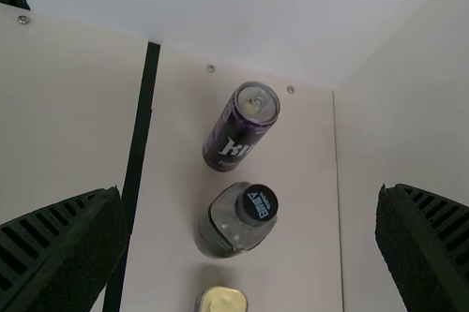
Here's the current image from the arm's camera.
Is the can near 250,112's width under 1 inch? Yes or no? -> no
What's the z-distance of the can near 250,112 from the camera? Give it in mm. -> 407 millimeters
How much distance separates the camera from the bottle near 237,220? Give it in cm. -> 36 centimeters
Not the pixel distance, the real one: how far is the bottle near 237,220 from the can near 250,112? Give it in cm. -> 12 centimeters
